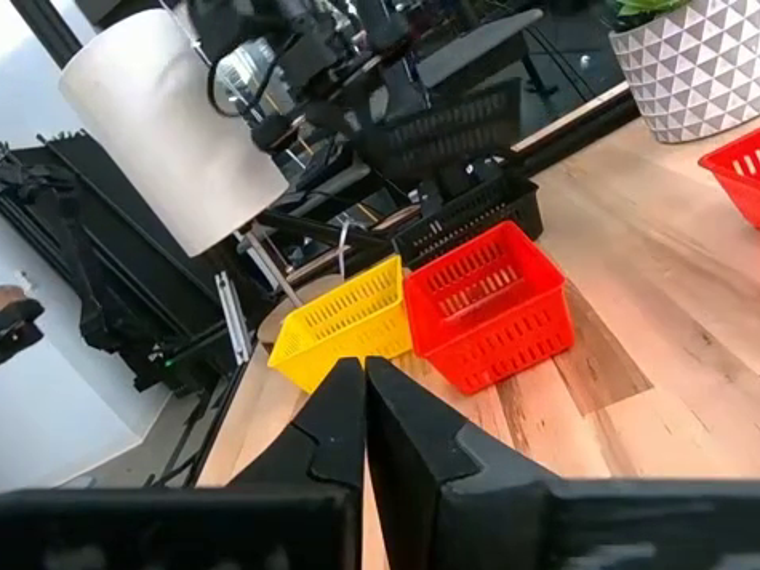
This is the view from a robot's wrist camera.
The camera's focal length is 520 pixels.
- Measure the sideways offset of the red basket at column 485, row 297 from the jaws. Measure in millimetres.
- 149 mm to the right.
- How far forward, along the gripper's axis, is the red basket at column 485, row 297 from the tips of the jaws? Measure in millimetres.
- Approximately 363 mm.
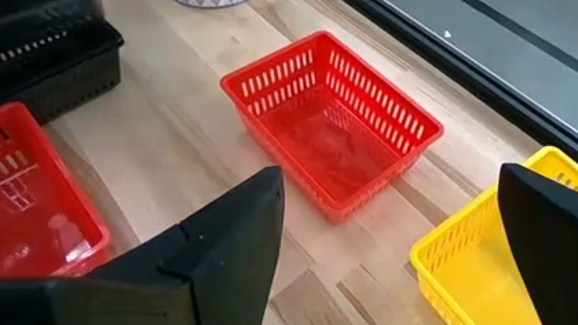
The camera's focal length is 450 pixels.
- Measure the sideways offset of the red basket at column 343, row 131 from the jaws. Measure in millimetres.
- 21 mm to the left.
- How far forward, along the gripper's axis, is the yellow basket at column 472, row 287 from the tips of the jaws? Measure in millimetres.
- Approximately 163 mm.
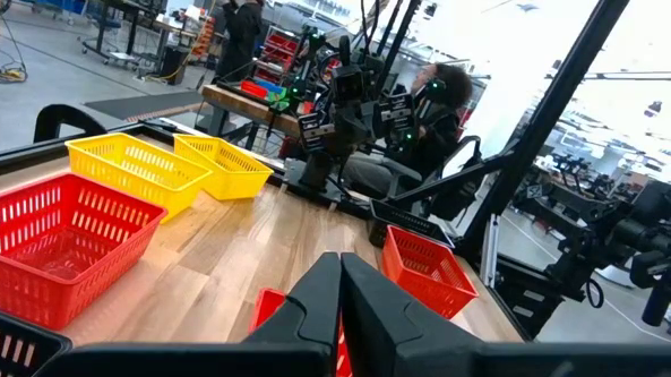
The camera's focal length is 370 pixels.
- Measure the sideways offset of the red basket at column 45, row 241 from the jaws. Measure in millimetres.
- 273 mm to the left.
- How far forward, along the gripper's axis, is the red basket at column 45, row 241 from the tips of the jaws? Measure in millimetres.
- Approximately 228 mm.
